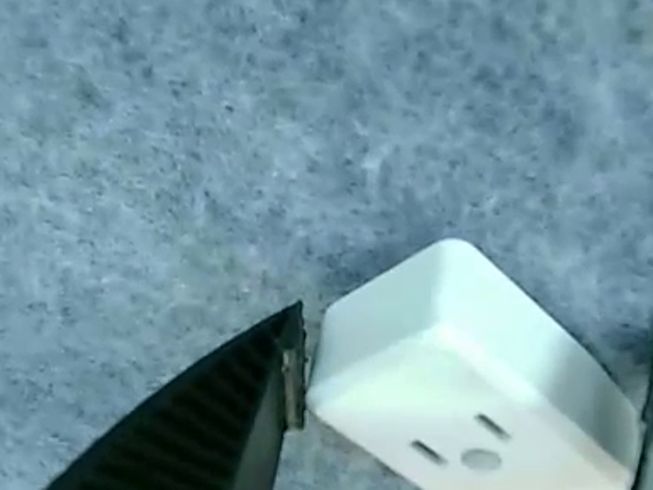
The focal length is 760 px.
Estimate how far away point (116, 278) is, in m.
0.138
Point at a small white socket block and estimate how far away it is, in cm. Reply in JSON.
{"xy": [445, 373], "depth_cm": 10.2}
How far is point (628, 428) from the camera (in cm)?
11.0
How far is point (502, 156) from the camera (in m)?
0.102
